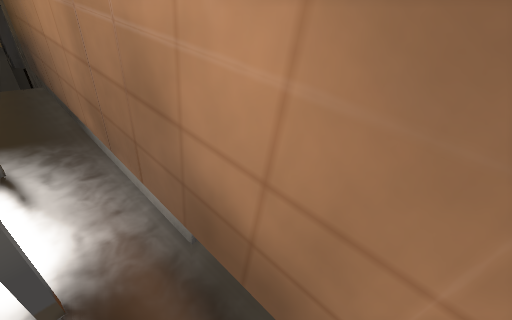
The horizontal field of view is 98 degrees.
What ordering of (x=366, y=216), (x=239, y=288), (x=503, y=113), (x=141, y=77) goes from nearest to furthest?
(x=503, y=113) → (x=366, y=216) → (x=141, y=77) → (x=239, y=288)

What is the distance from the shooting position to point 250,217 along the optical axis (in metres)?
0.261

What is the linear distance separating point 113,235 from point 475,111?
0.661 m

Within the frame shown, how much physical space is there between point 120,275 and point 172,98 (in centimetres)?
41.5

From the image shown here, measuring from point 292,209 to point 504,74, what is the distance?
0.159m

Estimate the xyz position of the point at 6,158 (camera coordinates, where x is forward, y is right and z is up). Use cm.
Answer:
(70.3, -78.0, 0.5)

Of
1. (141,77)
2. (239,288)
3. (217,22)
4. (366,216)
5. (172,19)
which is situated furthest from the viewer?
(239,288)

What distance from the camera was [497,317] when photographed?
0.433ft

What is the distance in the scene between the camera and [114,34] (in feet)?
1.061

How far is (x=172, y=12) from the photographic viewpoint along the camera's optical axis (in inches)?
8.86

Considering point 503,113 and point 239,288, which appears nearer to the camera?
point 503,113

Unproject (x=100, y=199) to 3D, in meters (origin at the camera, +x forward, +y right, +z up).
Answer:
(0.628, -0.434, -0.110)

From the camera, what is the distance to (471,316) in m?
0.141

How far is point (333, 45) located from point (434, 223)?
4.91 inches

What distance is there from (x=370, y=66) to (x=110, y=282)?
1.897ft

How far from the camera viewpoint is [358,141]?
0.489 ft

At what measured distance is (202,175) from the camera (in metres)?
0.300

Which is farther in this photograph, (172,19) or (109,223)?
(109,223)

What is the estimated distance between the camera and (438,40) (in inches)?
4.23

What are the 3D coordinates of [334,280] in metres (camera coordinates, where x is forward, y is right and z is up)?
(0.208, 0.073, -0.112)

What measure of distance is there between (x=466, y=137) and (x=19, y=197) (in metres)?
0.881

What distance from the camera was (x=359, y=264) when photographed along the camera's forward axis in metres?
0.183
